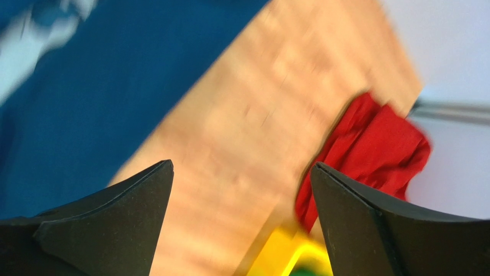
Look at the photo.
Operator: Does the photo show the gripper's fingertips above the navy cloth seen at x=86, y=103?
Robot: No
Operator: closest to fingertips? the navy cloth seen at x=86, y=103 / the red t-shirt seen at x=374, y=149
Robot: The navy cloth
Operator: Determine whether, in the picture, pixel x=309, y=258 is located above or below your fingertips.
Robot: Below
